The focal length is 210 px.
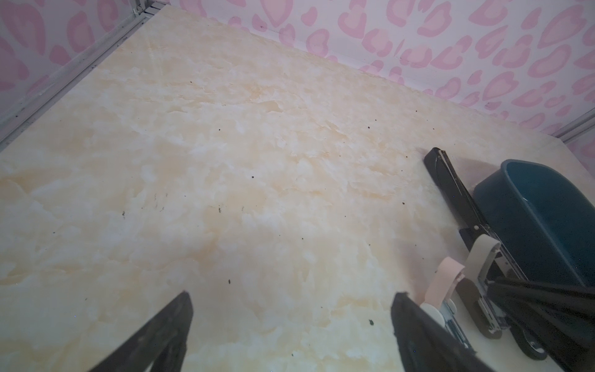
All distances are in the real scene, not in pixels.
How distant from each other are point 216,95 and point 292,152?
0.515 feet

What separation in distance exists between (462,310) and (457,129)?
15.56 inches

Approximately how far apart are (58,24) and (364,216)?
1.803 ft

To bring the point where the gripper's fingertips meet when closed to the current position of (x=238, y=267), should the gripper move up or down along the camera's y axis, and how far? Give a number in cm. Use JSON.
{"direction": "down", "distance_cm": 3.0}

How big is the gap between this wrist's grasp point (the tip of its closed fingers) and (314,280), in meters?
0.15

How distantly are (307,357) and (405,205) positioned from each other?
0.790 feet

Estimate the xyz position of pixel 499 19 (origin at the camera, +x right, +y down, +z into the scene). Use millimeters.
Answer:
(454, -335, 449)

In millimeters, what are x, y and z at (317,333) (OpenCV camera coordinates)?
(28, 137, 206)

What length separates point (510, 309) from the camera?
0.622 ft

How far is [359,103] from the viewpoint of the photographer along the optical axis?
17.27 inches

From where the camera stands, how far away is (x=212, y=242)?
22.5 centimetres

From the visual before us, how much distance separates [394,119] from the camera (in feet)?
1.45

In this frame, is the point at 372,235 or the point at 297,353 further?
the point at 372,235

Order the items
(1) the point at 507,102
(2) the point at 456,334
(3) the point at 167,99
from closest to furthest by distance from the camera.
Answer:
(2) the point at 456,334
(3) the point at 167,99
(1) the point at 507,102

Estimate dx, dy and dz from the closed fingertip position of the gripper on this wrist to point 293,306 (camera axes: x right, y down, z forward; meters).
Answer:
(0.005, 0.065, 0.119)

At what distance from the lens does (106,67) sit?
1.030 ft

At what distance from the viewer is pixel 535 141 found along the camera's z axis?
1.846 feet

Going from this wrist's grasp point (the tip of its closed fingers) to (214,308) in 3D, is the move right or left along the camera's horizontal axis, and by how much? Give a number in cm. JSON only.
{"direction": "left", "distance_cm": 6.9}

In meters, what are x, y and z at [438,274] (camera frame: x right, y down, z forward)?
(0.155, 0.086, 0.215)

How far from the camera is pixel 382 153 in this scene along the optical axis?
373 mm

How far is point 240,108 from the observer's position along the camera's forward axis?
0.34 m

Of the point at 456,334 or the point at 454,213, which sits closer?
the point at 456,334

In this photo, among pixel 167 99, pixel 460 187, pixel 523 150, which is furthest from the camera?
pixel 523 150

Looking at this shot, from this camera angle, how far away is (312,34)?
1.641ft

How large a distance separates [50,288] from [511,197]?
21.41 inches

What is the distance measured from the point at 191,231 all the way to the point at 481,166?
1.817 feet

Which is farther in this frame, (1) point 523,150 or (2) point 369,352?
(1) point 523,150
